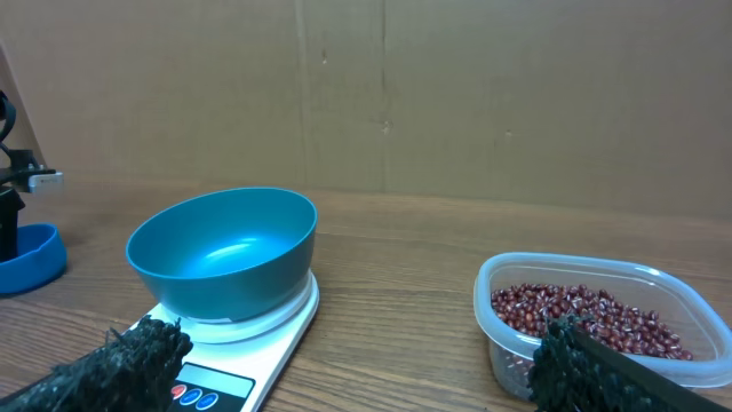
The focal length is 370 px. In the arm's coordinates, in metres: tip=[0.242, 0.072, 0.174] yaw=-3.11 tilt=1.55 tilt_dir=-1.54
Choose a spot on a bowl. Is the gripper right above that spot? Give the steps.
Bowl: pixel (220, 252)
Going straight down, the gripper lands: below the image
Offset right in the image ~ -0.163 m
Offset up in the image ~ 0.272 m
Image right, in the arm's axes = (cos(yaw), sin(yaw)) = (cos(-3.11), sin(-3.11)) = (-1.000, -0.032)
Image up, in the arm's axes = (-sin(yaw), cos(yaw)) = (0.032, -1.000)
Move = offset right * image right + offset up * image up = -0.163 * (-1.000, -0.032) + 0.272 * (0.032, -1.000) = (0.172, -0.267) m
Goal = tip + move = (0.242, 0.072) + (0.172, -0.267) = (0.414, -0.195) m
Distance to move = sqrt(0.172**2 + (-0.267)**2) = 0.318 m
Lined up (within 0.02 m)? 0.318 >= 0.02, so no
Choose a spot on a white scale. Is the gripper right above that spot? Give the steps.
White scale: pixel (235, 362)
Going straight down, the gripper lands: below the image
Offset right in the image ~ -0.111 m
Offset up in the image ~ 0.143 m
Image right, in the arm's axes = (cos(yaw), sin(yaw)) = (cos(-3.11), sin(-3.11)) = (-1.000, -0.032)
Image up, in the arm's axes = (-sin(yaw), cos(yaw)) = (0.032, -1.000)
Move = offset right * image right + offset up * image up = -0.111 * (-1.000, -0.032) + 0.143 * (0.032, -1.000) = (0.116, -0.139) m
Goal = tip + move = (0.242, 0.072) + (0.116, -0.139) = (0.358, -0.067) m
Distance to move = sqrt(0.116**2 + (-0.139)**2) = 0.181 m
Lined up (within 0.02 m)? 0.181 >= 0.02, so no
